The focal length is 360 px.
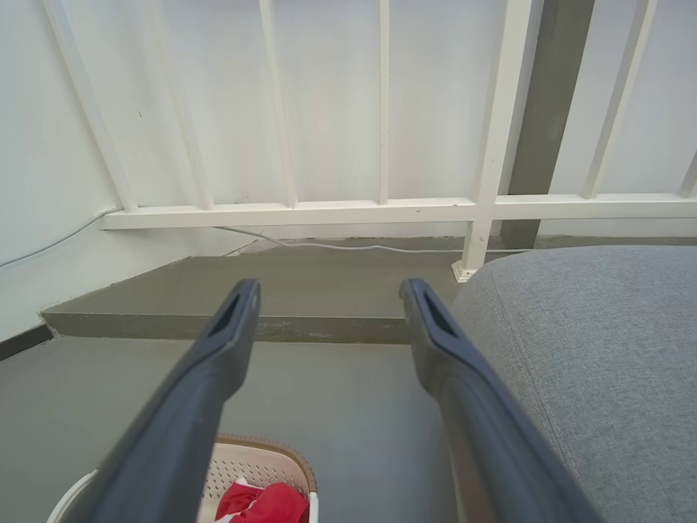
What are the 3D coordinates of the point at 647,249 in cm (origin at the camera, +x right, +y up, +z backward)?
(33.3, 1.3, -41.5)

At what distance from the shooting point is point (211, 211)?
2.533ft

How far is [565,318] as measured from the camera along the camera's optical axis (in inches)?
13.24

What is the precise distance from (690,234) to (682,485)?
1.05 meters

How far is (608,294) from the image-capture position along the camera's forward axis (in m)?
0.35

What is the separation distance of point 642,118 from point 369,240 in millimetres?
636

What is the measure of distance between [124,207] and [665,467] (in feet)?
3.11

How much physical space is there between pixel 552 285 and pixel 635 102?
0.58 meters

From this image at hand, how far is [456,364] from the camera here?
0.08 metres

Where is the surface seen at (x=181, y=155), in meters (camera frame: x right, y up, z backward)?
(-0.421, 0.267, -0.858)

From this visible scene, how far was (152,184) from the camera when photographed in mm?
841

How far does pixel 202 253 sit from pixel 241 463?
67.5 centimetres

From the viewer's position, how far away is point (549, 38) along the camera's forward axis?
2.479ft

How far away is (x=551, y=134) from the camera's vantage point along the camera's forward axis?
2.807 ft

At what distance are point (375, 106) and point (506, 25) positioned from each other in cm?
35.4

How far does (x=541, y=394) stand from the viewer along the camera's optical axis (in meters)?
0.29

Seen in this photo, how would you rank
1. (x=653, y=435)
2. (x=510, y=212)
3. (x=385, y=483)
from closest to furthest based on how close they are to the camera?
1. (x=653, y=435)
2. (x=385, y=483)
3. (x=510, y=212)

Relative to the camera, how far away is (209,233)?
39.07 inches

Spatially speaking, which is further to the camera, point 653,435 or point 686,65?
point 686,65

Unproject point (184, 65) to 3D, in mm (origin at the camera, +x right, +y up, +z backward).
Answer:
(-400, 480, -820)

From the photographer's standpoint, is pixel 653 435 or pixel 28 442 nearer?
pixel 653 435

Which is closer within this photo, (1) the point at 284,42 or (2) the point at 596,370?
(2) the point at 596,370

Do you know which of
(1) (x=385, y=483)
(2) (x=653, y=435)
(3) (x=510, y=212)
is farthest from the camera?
(3) (x=510, y=212)
